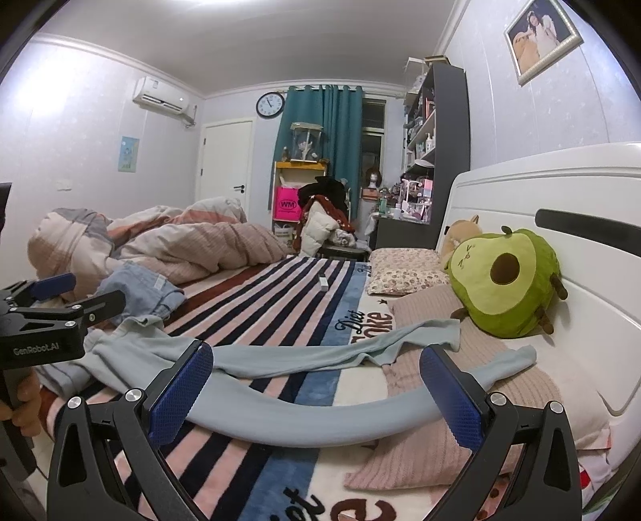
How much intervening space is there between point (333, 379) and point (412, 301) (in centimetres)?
36.0

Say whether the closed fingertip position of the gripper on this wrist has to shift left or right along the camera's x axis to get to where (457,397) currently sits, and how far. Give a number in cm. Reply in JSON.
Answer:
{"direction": "right", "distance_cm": 5.3}

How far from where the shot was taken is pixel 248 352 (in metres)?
0.508

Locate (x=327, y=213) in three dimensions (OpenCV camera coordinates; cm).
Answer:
(11.1, -51.8, 214.3)

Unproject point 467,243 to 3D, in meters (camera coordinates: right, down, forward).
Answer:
(0.462, -0.088, 0.637)

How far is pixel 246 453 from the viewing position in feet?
0.903

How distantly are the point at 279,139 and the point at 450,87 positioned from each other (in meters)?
2.241

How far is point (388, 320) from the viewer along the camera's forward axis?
72.5 cm

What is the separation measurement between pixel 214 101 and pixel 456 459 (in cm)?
431.0

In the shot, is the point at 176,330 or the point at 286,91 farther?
the point at 286,91

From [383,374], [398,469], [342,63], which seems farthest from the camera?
[342,63]

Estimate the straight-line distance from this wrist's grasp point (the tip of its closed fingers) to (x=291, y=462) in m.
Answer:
0.271

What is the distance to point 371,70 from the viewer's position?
86.31 inches

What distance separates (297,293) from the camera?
0.925 metres

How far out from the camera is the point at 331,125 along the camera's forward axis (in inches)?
105.66

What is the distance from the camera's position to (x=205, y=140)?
3118 mm

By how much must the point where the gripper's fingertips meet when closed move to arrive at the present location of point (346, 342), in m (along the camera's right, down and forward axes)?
(0.081, 0.143, 0.481)

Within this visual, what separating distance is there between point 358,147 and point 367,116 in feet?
1.816

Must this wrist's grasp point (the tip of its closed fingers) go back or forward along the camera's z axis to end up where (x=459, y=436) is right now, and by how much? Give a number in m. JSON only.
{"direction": "back", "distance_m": 0.063}

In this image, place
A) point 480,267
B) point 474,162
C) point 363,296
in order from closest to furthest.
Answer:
1. point 480,267
2. point 363,296
3. point 474,162

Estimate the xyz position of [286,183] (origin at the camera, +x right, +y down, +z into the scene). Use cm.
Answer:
(-35.6, -111.5, 295.6)

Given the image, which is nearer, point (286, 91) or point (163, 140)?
point (163, 140)

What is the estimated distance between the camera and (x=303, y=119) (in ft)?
8.938

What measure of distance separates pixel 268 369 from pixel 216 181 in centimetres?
347.1

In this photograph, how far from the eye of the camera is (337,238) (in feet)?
6.949

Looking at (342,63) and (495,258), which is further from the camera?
(342,63)

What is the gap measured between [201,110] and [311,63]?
1874mm
